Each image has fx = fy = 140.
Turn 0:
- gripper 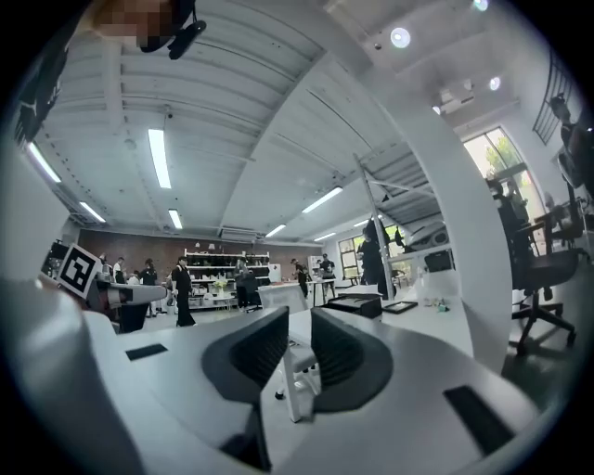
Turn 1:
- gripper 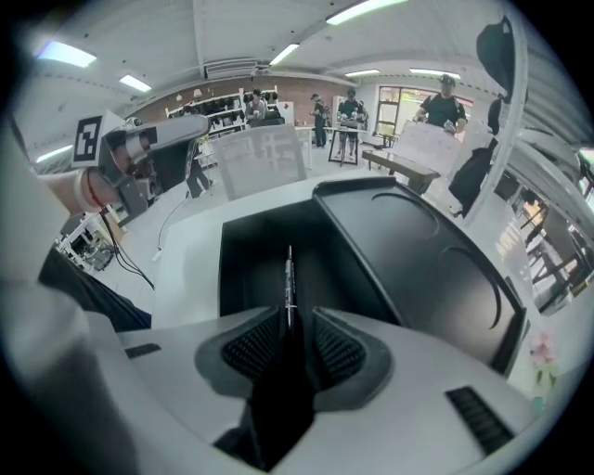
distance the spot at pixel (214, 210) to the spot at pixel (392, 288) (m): 0.35
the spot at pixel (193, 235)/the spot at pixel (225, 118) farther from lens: spot at pixel (225, 118)
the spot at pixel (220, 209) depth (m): 0.29
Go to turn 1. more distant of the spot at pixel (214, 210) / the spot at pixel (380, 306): spot at pixel (214, 210)
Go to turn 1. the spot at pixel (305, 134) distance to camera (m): 2.29
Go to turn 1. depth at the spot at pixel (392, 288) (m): 0.08
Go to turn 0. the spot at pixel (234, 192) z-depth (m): 2.66
